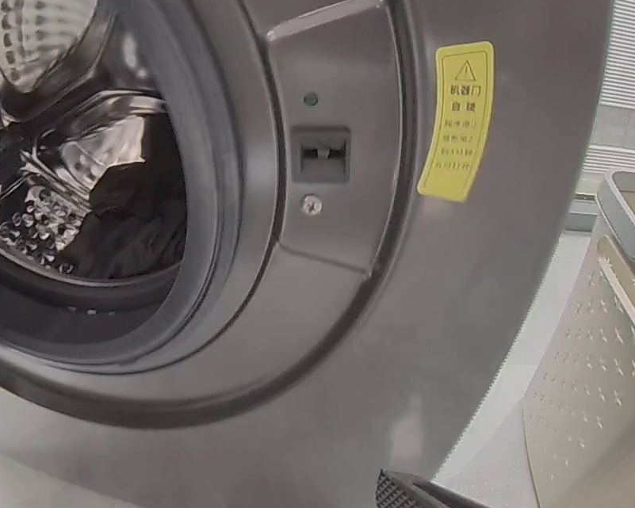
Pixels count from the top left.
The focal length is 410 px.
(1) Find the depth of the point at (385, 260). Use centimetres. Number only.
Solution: 18
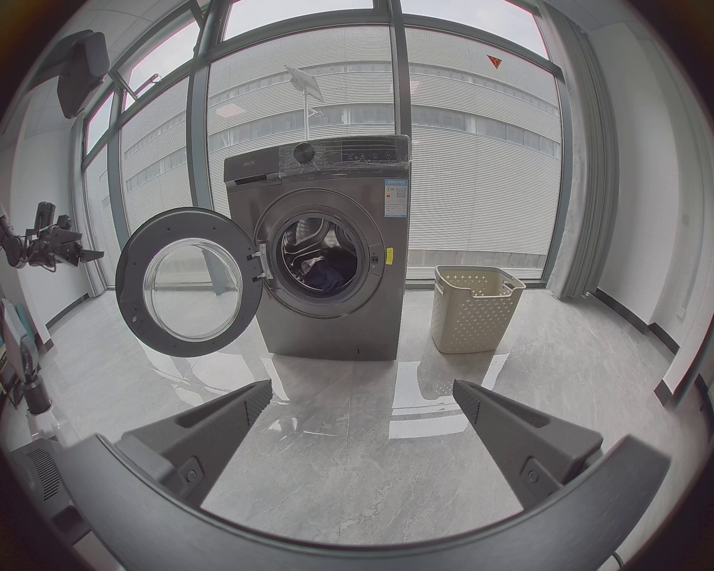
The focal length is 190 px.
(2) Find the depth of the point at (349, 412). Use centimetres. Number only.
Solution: 60
